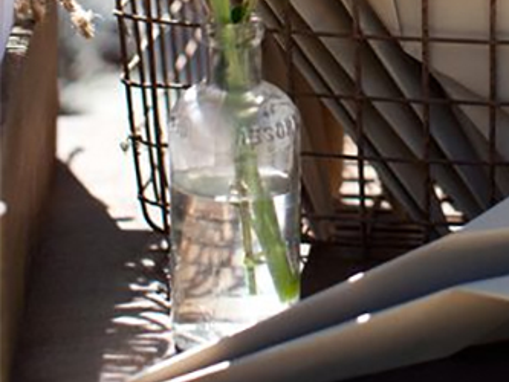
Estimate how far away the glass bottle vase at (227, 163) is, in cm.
110.2
